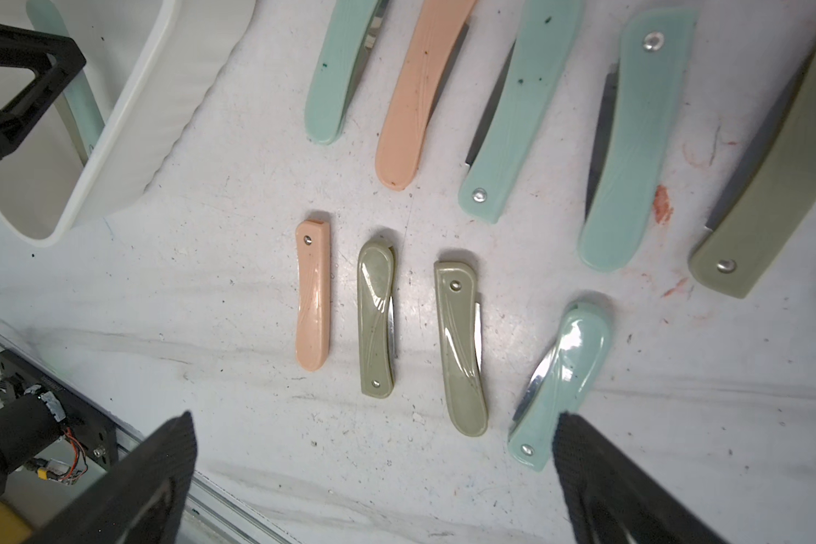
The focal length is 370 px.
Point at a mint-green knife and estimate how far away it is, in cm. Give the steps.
Location: (355, 25)
Edges: (329, 25), (375, 39)
Apparent size = √((375 − 329)² + (39 − 25)²) = 48 px
Actual size ≈ 2.4 cm
Depth = focal length × actual size ÷ apparent size = 370 × 2.4 ÷ 48 = 18.5 cm
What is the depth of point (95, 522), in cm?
6.4
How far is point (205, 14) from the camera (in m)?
0.170
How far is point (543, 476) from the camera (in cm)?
21.4
